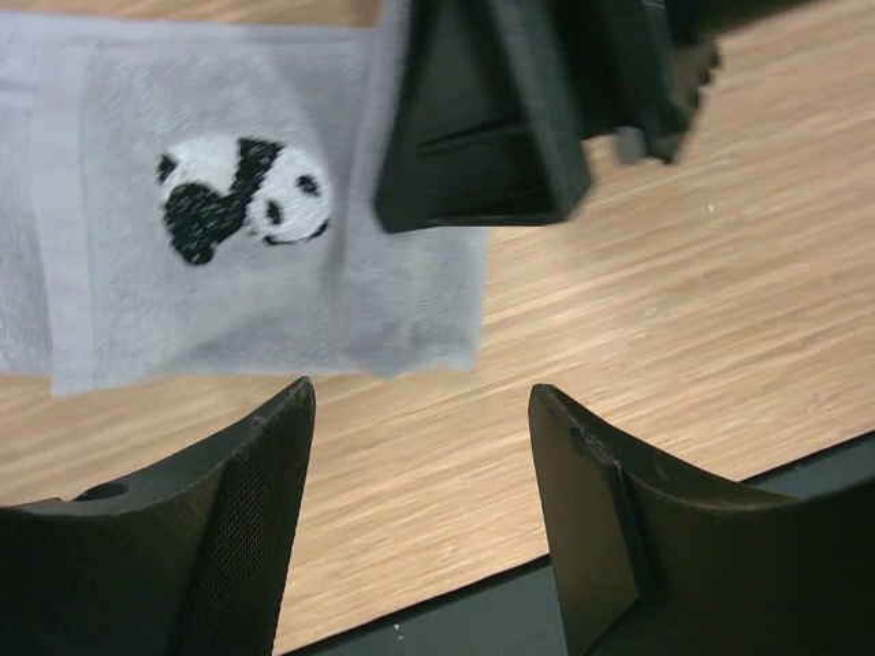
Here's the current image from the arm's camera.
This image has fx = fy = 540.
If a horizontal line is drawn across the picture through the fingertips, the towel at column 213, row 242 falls above it.
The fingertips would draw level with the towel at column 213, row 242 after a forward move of 7.4 cm.
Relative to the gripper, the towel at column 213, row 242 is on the left.
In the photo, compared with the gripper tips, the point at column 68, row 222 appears higher.
